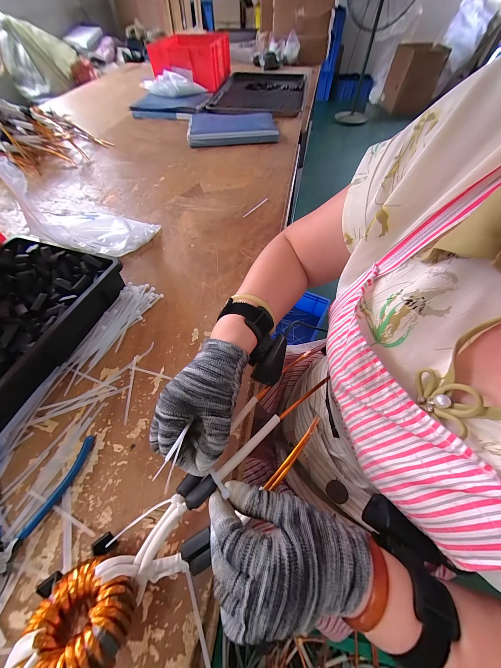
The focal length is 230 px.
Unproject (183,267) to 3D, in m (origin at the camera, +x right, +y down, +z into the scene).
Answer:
(-0.141, -0.139, 0.482)

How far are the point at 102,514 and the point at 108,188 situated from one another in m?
0.762

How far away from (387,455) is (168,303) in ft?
1.285

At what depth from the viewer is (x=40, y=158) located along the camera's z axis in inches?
30.03

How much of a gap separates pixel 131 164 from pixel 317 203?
1.738 metres

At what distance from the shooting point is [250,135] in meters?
0.786

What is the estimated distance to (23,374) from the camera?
314 millimetres

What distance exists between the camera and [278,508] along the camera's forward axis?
0.196 m

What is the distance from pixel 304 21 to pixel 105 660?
2353 millimetres

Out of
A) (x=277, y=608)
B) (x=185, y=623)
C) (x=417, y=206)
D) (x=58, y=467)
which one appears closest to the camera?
(x=277, y=608)

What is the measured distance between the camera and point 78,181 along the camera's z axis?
26.51 inches

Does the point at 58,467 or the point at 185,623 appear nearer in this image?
the point at 185,623

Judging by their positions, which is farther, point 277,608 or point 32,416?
point 32,416

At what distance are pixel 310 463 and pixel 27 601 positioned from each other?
0.358 meters

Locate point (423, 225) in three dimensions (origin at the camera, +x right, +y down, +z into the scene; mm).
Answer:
(136, -85, 181)

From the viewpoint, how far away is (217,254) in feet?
1.625

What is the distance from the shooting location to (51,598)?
196 millimetres

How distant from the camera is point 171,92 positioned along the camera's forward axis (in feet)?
3.121

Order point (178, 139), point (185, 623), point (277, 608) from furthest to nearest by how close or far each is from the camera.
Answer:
1. point (178, 139)
2. point (185, 623)
3. point (277, 608)

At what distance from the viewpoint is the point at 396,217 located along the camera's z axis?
7.86 inches

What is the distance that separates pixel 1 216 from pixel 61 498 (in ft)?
2.382

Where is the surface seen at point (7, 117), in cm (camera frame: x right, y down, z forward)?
(-72.9, -64.8, 69.0)
